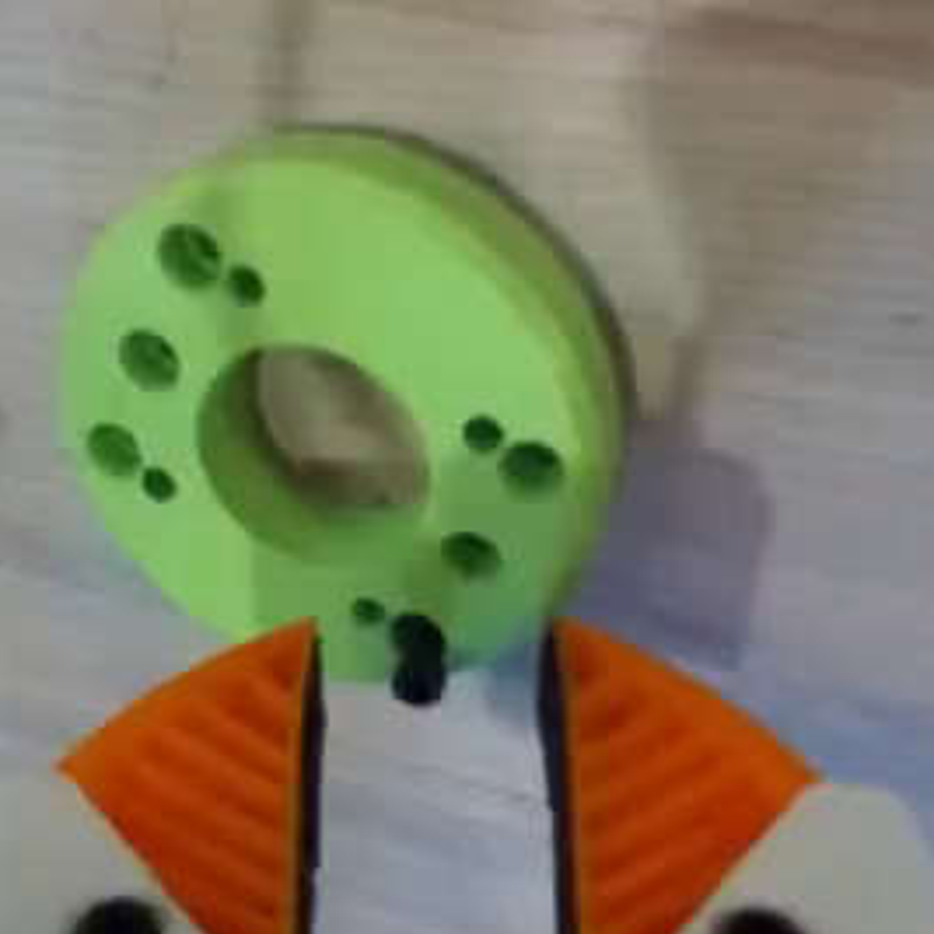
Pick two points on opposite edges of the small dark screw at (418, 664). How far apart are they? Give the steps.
Physical size ≈ 1.4 cm
Edge pixels: (416, 617), (421, 704)
Size in the image = √((421 - 416)² + (704 - 617)²) = 87 px
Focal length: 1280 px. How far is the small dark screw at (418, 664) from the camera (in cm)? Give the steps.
Distance from the camera = focal length × physical size / size in the image = 1280 × 1.4 / 87 = 20.6 cm
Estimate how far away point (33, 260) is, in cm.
21.6
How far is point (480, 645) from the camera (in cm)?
20.6
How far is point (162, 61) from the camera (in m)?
0.190
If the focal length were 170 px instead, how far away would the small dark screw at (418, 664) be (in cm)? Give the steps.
Distance from the camera = focal length × physical size / size in the image = 170 × 1.4 / 87 = 2.7 cm
